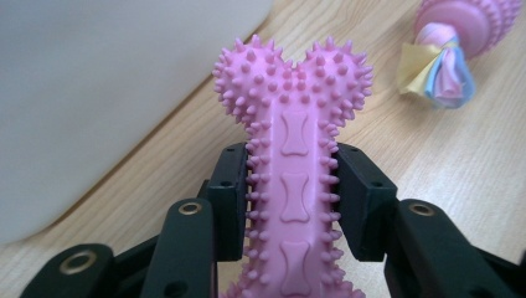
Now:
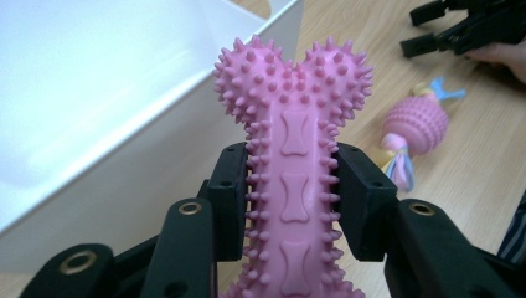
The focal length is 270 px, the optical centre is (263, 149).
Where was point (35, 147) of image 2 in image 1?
out of view
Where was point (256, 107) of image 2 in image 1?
moved
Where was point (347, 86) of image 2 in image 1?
moved
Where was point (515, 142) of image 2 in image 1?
out of view
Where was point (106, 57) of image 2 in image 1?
out of view
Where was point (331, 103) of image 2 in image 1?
moved
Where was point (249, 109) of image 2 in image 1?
moved
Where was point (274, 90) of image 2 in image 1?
moved
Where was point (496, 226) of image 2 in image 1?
out of view
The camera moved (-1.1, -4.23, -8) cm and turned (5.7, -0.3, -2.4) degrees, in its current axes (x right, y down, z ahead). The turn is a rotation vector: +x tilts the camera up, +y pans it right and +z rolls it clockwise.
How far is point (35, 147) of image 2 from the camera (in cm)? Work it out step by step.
Match in image 1: out of view, so can't triangulate
Depth ~ 25.8 cm
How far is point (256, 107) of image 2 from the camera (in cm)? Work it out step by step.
Match in image 1: it moved, so can't triangulate
Depth ~ 9.0 cm
